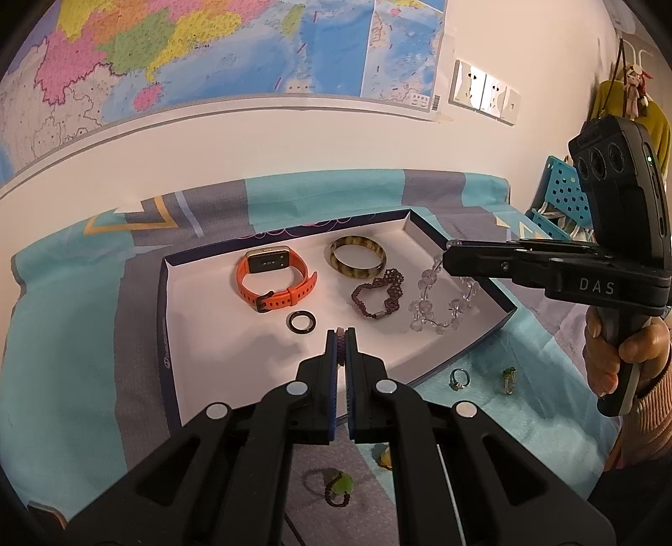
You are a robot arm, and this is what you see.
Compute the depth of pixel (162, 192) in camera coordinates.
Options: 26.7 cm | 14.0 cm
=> 26.7 cm
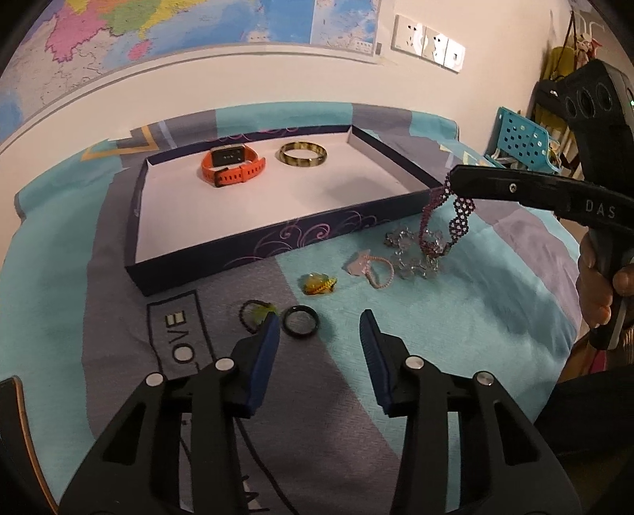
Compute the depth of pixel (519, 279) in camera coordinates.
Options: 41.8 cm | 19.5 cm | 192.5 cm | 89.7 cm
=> 19.5 cm
